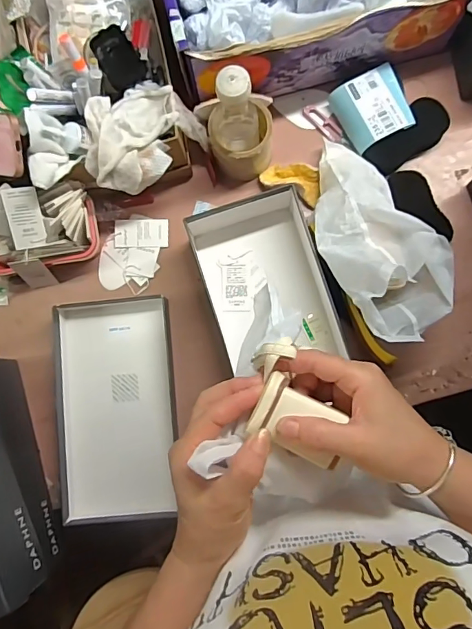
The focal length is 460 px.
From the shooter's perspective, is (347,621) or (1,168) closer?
(347,621)

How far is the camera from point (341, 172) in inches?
23.48

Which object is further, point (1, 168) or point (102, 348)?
point (102, 348)

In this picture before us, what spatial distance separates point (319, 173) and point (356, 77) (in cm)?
15.1

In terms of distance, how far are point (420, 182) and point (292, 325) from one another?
370mm

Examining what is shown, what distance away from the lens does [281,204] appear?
0.68m

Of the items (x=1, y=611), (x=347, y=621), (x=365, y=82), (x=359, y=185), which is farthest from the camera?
(x=365, y=82)

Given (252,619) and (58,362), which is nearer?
(252,619)

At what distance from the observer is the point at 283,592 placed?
0.885 feet

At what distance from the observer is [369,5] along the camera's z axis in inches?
22.44

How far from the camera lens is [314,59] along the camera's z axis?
24.42 inches

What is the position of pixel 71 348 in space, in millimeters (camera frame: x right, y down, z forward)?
(-243, 50, 675)

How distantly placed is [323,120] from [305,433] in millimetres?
536

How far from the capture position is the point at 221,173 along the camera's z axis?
0.69m

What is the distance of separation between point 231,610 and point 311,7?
0.64 meters

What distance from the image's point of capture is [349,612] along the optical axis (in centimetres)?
24.9

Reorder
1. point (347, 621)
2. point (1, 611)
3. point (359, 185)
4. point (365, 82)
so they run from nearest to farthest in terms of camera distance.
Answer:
point (347, 621)
point (1, 611)
point (359, 185)
point (365, 82)

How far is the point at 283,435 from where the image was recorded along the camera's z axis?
0.31 m

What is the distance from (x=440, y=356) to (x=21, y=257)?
1.960ft

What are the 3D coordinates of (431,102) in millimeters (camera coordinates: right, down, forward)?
(276, -300, 645)

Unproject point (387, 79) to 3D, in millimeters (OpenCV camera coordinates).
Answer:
(213, -332, 644)

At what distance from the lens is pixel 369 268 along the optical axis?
1.703ft

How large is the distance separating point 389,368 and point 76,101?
55.2cm
